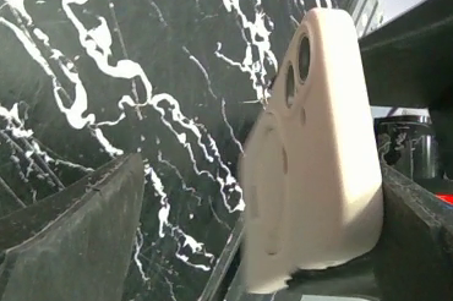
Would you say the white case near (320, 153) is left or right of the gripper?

Confirmed: right.

